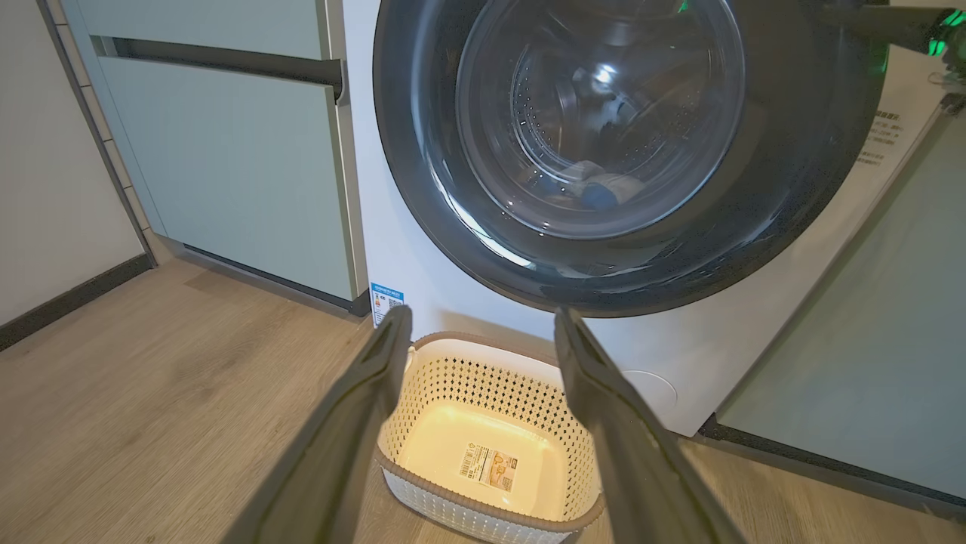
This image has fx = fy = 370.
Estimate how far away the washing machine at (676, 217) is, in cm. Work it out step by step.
Physical size ≈ 61.2 cm
Opposite edges: (362, 217), (864, 217)
Apparent size = 864 - 362 = 502 px
Depth = focal length × physical size / apparent size = 370 × 61.2 / 502 = 45.1 cm
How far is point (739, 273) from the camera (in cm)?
38.0
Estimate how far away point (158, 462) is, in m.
0.535
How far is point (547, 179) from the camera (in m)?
0.470
